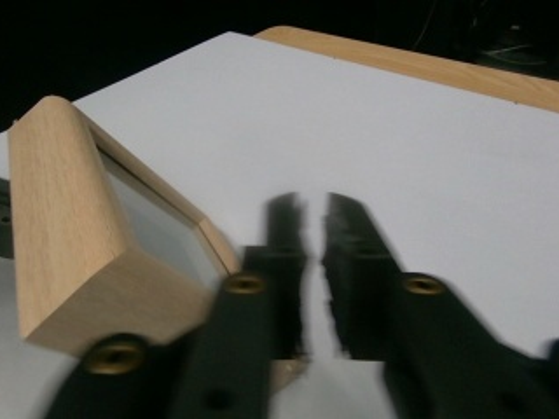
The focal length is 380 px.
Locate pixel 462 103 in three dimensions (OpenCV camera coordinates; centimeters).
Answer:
(16.2, -9.4, 33.8)

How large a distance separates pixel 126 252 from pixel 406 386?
0.208ft

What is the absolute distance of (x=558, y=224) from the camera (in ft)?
0.751

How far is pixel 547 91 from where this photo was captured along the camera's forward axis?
371 mm

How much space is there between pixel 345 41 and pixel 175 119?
11.24 inches

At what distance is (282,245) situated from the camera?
0.276 ft

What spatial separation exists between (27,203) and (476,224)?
23.5 cm

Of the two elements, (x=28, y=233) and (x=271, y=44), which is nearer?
(x=28, y=233)

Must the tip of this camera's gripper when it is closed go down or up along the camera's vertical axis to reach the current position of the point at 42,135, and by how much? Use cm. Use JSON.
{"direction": "up", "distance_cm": 3.4}

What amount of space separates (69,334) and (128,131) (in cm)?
33.6

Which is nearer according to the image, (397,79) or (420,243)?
(420,243)

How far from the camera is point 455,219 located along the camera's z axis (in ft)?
0.795

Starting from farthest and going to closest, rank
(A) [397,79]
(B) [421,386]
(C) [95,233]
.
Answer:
(A) [397,79] > (C) [95,233] > (B) [421,386]

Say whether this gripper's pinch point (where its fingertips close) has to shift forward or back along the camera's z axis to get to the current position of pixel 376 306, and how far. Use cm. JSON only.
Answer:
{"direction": "back", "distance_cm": 3.5}

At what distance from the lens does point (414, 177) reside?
0.906 feet

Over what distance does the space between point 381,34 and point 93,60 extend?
1.185m

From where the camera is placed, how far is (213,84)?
432 mm

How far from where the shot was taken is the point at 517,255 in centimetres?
21.6

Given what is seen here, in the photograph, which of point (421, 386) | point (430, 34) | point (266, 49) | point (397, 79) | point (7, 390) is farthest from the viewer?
point (430, 34)

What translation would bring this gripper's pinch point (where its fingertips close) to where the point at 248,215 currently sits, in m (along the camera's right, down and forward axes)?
(-0.029, -0.002, 0.157)

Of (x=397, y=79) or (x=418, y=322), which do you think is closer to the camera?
(x=418, y=322)

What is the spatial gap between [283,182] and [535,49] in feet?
5.852

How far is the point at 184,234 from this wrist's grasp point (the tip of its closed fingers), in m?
0.106

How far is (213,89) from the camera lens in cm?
42.2

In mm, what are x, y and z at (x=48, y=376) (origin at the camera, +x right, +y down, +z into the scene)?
(-123, 89, 199)

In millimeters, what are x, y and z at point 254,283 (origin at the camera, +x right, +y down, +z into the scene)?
(-5, 14, 73)

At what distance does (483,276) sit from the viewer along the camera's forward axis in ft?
0.687
